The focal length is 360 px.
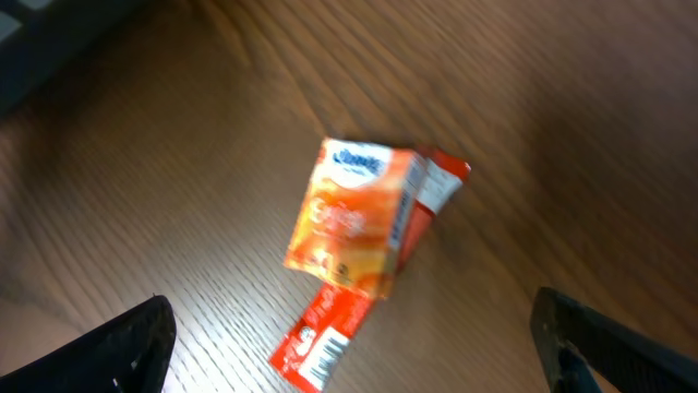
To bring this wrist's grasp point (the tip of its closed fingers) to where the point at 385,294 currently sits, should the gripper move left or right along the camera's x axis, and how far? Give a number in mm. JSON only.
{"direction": "right", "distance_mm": 20}

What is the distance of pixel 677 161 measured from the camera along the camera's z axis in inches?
7.99

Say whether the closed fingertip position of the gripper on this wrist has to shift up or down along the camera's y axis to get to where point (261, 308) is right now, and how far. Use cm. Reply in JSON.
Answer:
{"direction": "down", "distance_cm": 3.2}

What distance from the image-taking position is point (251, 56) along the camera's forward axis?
9.01 inches

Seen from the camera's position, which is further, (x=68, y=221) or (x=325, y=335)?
(x=68, y=221)

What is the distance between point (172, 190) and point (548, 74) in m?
0.242

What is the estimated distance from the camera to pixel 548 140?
209 millimetres

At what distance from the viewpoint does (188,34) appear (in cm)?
23.4

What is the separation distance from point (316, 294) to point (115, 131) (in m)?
0.167

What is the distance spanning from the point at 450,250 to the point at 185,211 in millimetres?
161

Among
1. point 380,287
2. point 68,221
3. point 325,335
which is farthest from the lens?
point 68,221

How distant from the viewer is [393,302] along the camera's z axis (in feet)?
0.661

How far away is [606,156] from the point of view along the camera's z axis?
0.206m

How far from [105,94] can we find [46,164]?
5.9 cm

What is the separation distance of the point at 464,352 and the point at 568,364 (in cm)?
12.3

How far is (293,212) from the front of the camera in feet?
0.699

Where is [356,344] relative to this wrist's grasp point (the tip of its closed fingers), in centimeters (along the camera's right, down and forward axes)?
(0.6, 5.0, 10.5)

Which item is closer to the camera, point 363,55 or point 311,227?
point 311,227

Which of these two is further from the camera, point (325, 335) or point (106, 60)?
point (106, 60)

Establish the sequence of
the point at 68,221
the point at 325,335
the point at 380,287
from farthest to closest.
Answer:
the point at 68,221, the point at 325,335, the point at 380,287

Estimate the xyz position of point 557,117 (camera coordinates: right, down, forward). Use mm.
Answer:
(127, -47, 211)

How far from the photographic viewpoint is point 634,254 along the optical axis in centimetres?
19.7

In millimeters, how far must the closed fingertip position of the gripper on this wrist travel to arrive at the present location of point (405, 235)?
102

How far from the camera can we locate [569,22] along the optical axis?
219mm

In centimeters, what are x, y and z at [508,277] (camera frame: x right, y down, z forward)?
(9.2, 4.7, 20.0)

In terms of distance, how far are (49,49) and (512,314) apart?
0.316 meters

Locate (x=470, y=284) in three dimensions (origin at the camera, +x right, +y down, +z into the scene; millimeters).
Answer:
(71, 51, 200)
